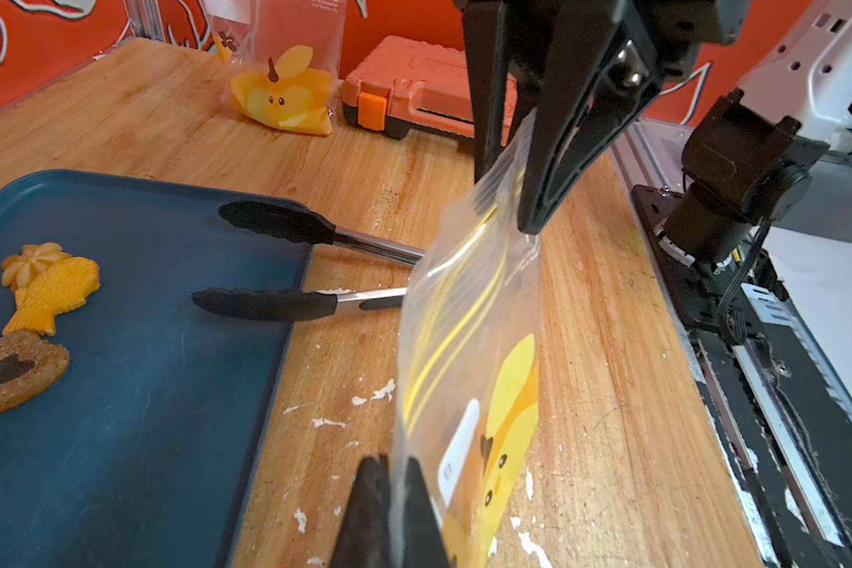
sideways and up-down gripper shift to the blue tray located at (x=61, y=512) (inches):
left by 6.8, then down by 5.0
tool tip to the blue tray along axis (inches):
2.9
